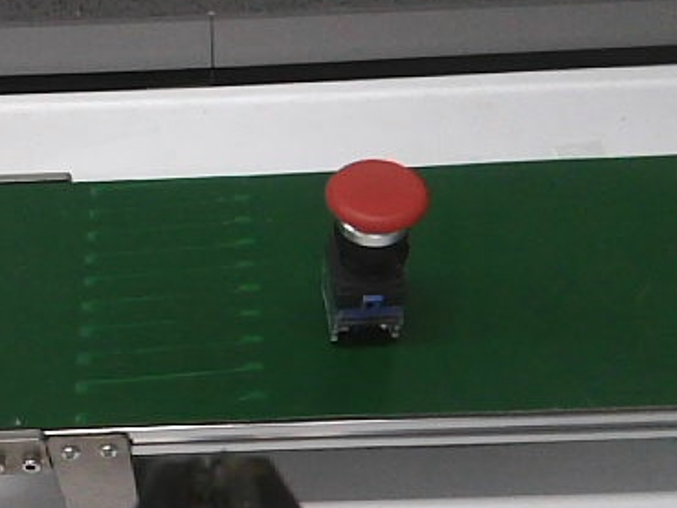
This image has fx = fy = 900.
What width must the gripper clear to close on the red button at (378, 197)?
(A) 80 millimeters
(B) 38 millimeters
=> (B)
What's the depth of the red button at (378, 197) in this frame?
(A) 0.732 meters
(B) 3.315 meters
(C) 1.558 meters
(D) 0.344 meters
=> (D)
